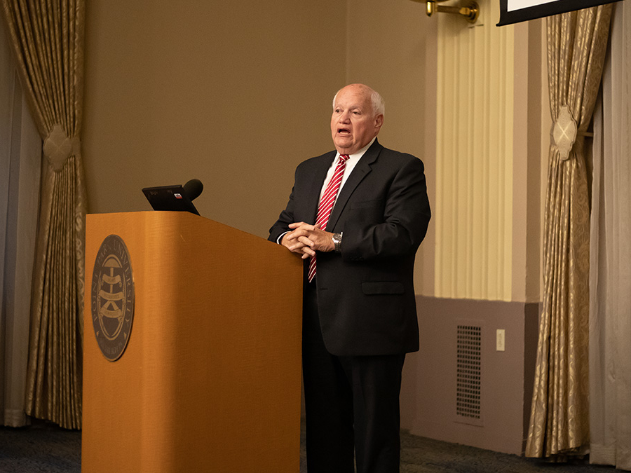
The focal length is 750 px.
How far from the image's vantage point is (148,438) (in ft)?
6.16

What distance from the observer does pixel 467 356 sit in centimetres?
408

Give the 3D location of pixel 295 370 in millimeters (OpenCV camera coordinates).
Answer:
(-58, 390, 2197)

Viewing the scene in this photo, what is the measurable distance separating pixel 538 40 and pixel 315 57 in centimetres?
167

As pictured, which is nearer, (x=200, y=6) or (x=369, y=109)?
(x=369, y=109)

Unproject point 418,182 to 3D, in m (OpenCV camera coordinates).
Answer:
(0.32, -0.17, 2.33)

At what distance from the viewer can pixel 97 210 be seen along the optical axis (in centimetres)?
444

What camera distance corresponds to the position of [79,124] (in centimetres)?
431

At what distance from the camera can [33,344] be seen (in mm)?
4153

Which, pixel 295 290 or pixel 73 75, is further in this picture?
pixel 73 75

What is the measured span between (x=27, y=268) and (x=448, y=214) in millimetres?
2373

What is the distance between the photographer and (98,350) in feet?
6.98

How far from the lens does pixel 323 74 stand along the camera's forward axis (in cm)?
508

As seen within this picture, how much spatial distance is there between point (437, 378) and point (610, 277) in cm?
116

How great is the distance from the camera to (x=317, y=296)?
7.46ft

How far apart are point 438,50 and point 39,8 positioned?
2268mm

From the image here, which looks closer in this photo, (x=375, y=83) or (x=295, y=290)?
(x=295, y=290)

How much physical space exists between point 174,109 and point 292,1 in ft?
3.73

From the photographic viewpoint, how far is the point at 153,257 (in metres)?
1.90

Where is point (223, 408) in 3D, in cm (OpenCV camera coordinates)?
(-24, 46, 201)

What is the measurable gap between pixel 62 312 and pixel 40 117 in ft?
3.60

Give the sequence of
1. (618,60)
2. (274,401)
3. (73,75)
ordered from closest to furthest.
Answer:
(274,401) < (618,60) < (73,75)

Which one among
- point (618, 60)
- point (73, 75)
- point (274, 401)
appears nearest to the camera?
point (274, 401)
